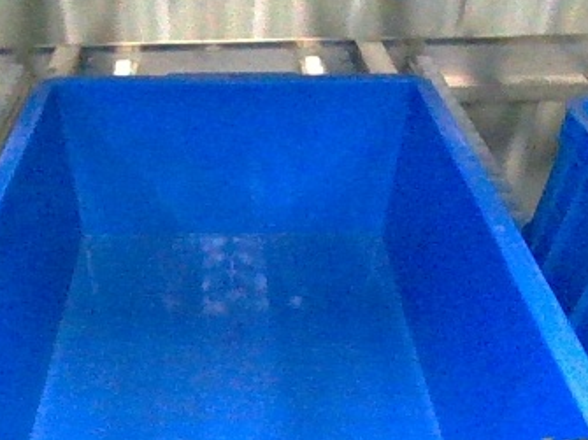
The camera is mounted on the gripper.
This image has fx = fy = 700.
Query: Find the distance between the empty box at pixel (251, 346) and the camera.
Result: 0.628 m, roughly.
Query: distance from the empty box at pixel (251, 346) to the surface at (402, 347)?
Result: It's about 0.135 m.
Query: The surface at (392, 265) is how far from the camera?
Result: Looks like 0.730 m.
Query: How far is the surface at (529, 319) from me, looking through this camera?
Result: Roughly 0.417 m from the viewpoint.
Query: Does the camera see the surface at (155, 381) from a shorter distance than the surface at (372, 291)? Reply YES or NO.
Result: YES
Query: The surface at (20, 158) — depth?
Result: It's roughly 0.560 m from the lens.
Query: Is the surface at (411, 360) more distant from the camera than 0.5 m? Reply YES or NO.
Result: YES
